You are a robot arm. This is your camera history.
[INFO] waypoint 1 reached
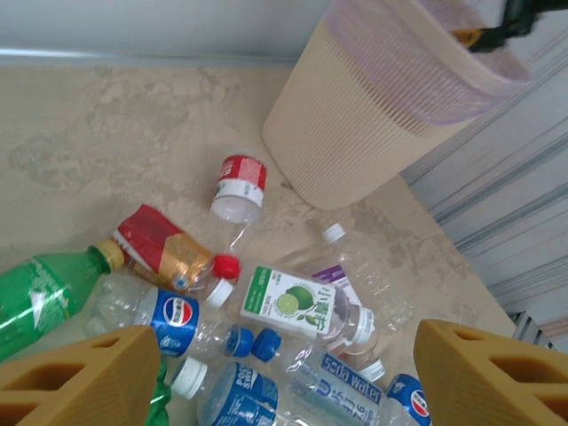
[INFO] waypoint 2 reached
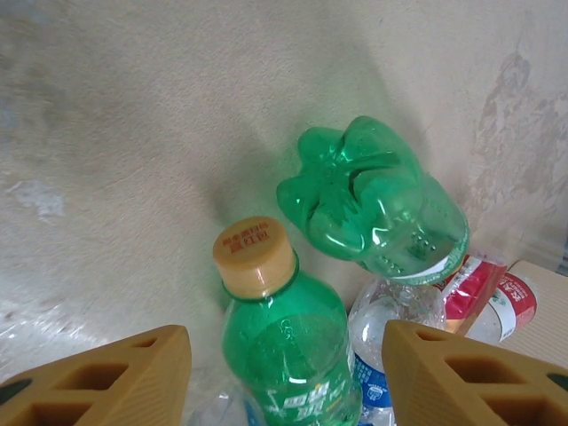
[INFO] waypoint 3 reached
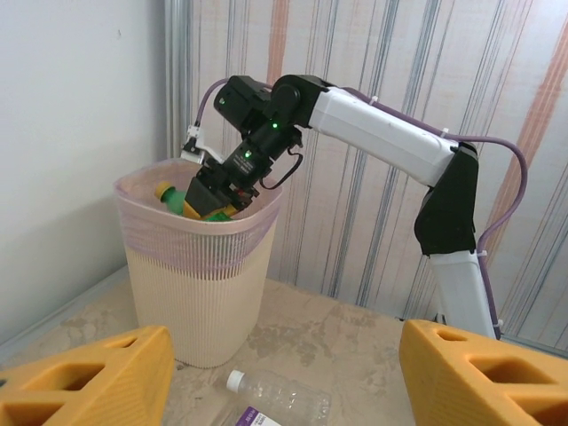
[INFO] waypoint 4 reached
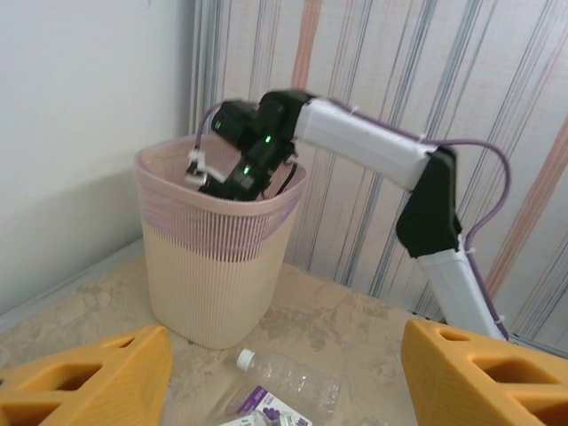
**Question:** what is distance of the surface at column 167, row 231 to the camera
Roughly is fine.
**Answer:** 20 in

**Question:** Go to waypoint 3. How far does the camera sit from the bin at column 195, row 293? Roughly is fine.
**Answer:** 20 in

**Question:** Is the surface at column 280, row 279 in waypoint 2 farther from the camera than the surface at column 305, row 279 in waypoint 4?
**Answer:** no

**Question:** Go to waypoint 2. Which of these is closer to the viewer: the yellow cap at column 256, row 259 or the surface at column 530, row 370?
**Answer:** the surface at column 530, row 370

